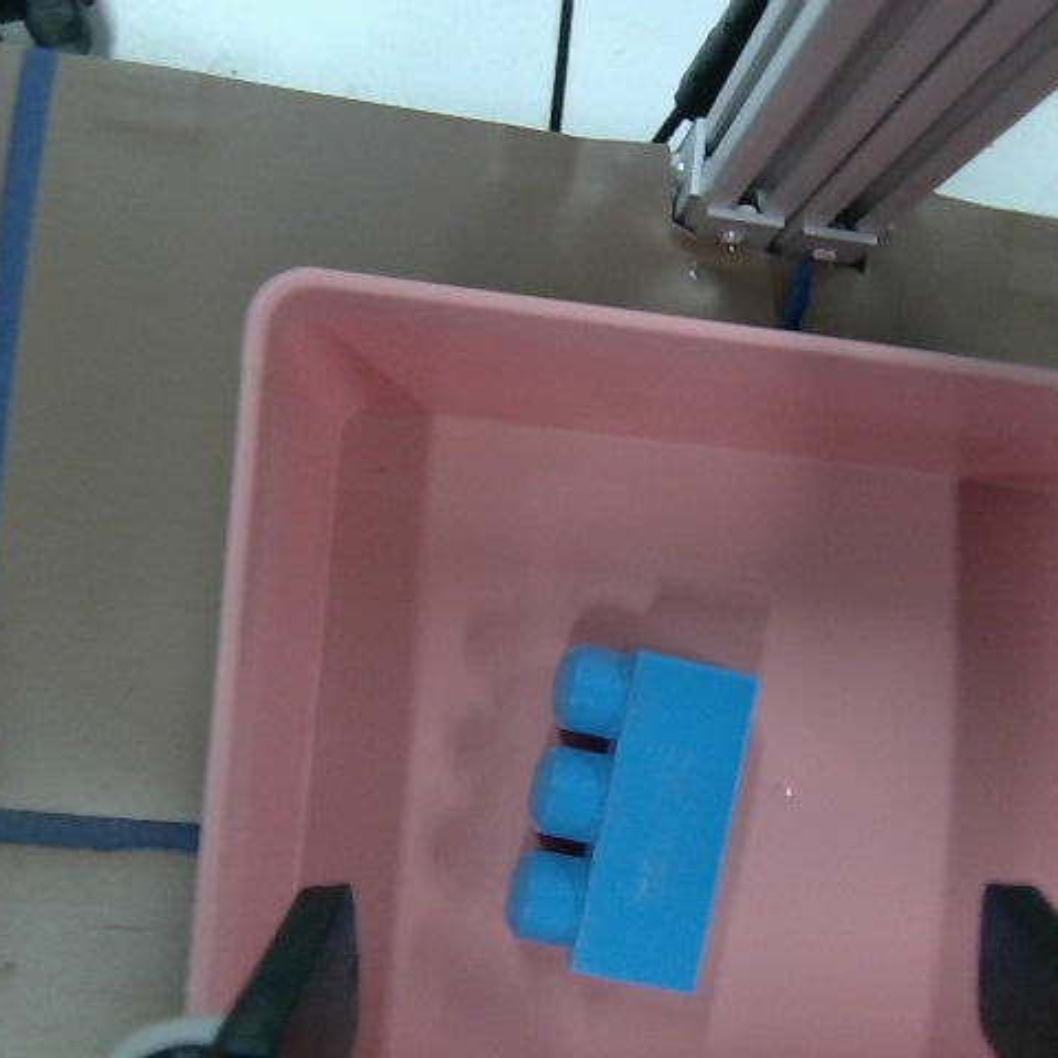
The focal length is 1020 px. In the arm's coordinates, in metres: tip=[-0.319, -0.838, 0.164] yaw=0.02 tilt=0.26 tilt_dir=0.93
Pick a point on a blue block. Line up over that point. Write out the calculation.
Blue block: pixel (646, 805)
Going straight down, the gripper lands at: (566, 776)
Error right in the picture ≈ 0.023 m
Error up in the picture ≈ -0.009 m
Picture right, in the arm's axes = (cos(yaw), sin(yaw)) = (cos(0.02), sin(0.02)) = (1.000, 0.020)
Picture up, in the arm's axes = (-sin(yaw), cos(yaw)) = (-0.020, 1.000)
Move = error right × picture right + error up × picture up = 0.023 × (1.000, 0.020) + (-0.009) × (-0.020, 1.000) = (0.023, -0.009) m
Goal = tip + move = (-0.319, -0.838) + (0.023, -0.009) = (-0.296, -0.847) m
Distance to move = √(0.023² + (-0.009)²) = 0.025 m
Lined up to begin with (within 0.02 m)? 0.025 ≥ 0.02, so no
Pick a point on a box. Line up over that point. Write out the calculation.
Box: pixel (1003, 585)
Going straight down, the gripper lands at: (566, 776)
Error right in the picture ≈ 0.158 m
Error up in the picture ≈ 0.055 m
Picture right, in the arm's axes = (cos(yaw), sin(yaw)) = (cos(0.02), sin(0.02)) = (1.000, 0.020)
Picture up, in the arm's axes = (-sin(yaw), cos(yaw)) = (-0.020, 1.000)
Move = error right × picture right + error up × picture up = 0.158 × (1.000, 0.020) + 0.055 × (-0.020, 1.000) = (0.157, 0.058) m
Goal = tip + move = (-0.319, -0.838) + (0.157, 0.058) = (-0.162, -0.780) m
Distance to move = √(0.157² + 0.058²) = 0.167 m
Lined up to begin with (within 0.02 m)? 0.167 ≥ 0.02, so no
